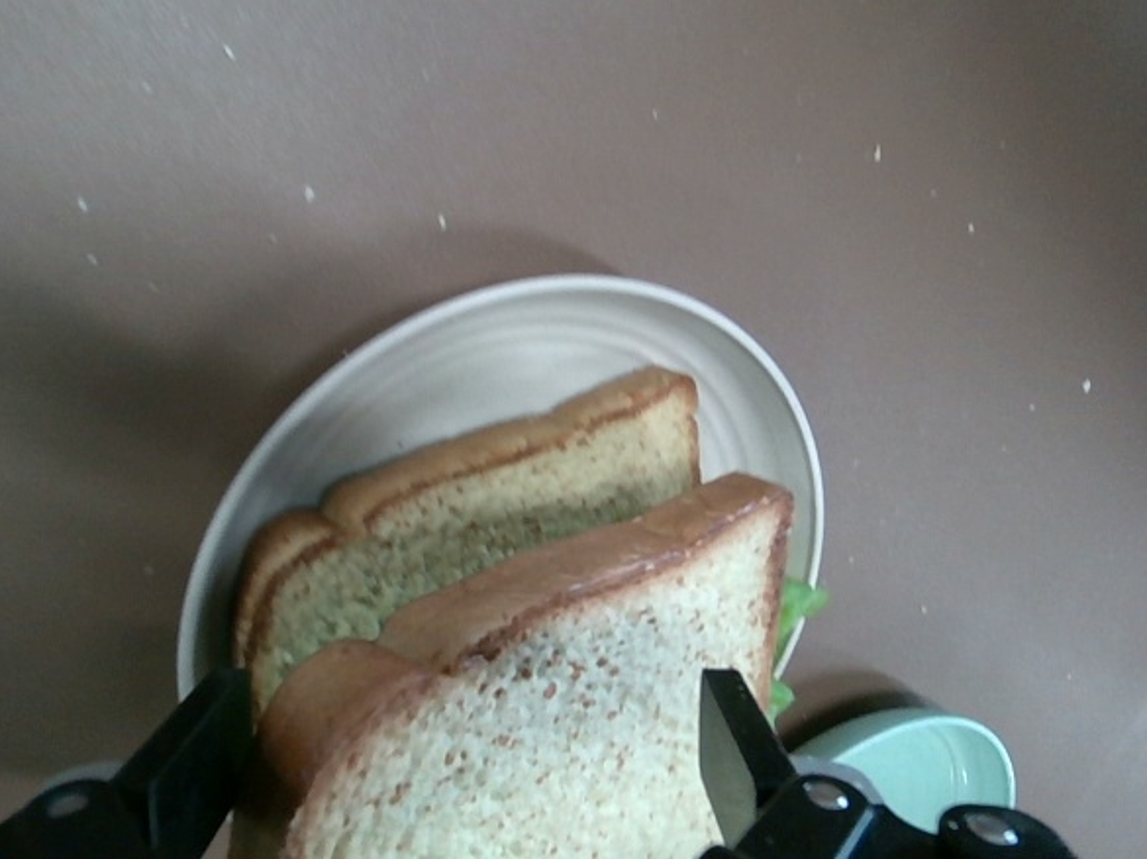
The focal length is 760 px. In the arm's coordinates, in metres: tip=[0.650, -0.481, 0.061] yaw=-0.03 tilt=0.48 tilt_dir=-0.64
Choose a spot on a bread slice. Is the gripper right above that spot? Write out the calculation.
Bread slice: at (416, 524)
Where the gripper would land: (478, 684)
Gap right in the image ~ 0.000 m
Gap up in the image ~ 0.016 m
Image right, in the arm's axes = (cos(yaw), sin(yaw)) = (cos(-0.03), sin(-0.03)) = (1.000, -0.030)
Image up, in the arm's axes = (-sin(yaw), cos(yaw)) = (0.030, 1.000)
Move = gap right * image right + gap up * image up = 0.000 * (1.000, -0.030) + 0.016 * (0.030, 1.000) = (0.000, 0.016) m
New position = tip + move = (0.650, -0.481) + (0.000, 0.016) = (0.650, -0.465) m
Length of the move = sqrt(0.000**2 + 0.016**2) = 0.016 m
Lined up (within 0.02 m)? 0.016 < 0.02, so yes
